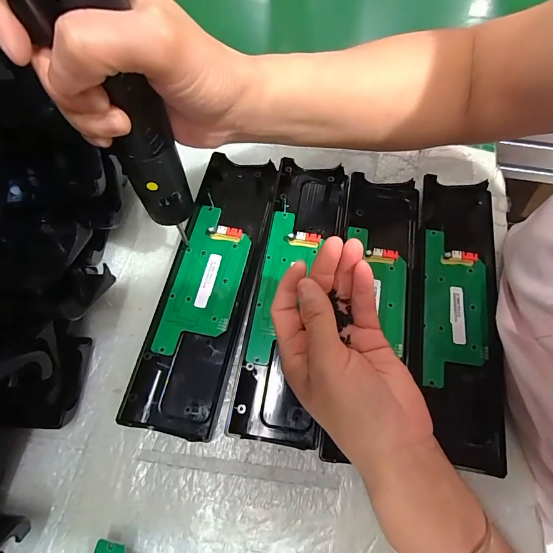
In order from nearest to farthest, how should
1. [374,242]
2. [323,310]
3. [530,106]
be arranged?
1. [323,310]
2. [530,106]
3. [374,242]

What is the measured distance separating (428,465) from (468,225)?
8.71 inches

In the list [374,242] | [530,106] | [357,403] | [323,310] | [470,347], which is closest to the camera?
[357,403]

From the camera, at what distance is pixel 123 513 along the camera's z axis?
24.8 centimetres

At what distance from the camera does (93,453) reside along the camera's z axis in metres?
0.263

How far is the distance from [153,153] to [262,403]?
191mm

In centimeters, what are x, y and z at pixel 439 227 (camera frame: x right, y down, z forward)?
(15.1, -4.5, 31.9)

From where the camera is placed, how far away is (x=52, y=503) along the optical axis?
25.2cm

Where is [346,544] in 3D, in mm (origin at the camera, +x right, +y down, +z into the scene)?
(48, 186, 237)

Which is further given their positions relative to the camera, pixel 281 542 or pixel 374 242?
pixel 374 242

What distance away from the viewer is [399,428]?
182 millimetres

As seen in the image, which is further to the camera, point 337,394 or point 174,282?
point 174,282

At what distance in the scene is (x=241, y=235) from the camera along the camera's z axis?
1.039 feet

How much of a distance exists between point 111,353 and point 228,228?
0.467ft

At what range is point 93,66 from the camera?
14.0 centimetres

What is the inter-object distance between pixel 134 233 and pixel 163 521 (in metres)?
0.236

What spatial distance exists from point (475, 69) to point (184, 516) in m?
0.375

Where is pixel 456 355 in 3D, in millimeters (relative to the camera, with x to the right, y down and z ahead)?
(144, 63, 274)

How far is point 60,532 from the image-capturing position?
0.244 m

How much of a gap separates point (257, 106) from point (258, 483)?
252 mm

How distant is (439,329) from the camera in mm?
283

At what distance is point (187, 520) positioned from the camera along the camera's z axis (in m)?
0.245

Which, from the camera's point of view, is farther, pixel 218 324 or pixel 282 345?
pixel 218 324
